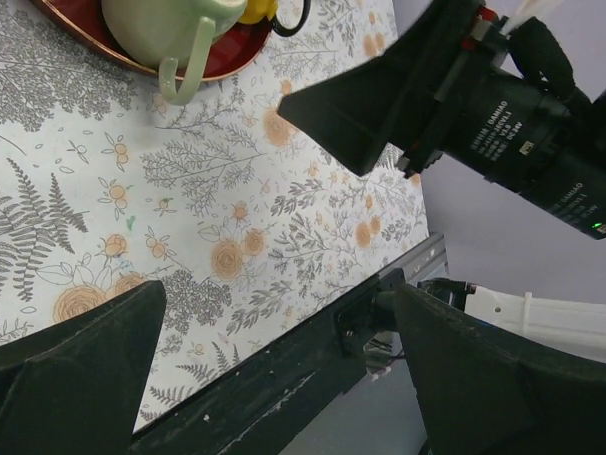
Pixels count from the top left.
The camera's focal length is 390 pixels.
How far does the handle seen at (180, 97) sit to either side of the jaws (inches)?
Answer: 3.2 in to the left
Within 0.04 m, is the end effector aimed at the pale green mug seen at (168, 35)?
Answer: no
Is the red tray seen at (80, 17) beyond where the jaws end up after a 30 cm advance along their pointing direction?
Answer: no
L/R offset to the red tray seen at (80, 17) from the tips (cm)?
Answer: 15.7 cm to the left
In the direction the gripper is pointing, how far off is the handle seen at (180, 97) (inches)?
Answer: about 8.0 in
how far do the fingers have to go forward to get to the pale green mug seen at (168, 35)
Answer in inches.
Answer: about 8.9 in
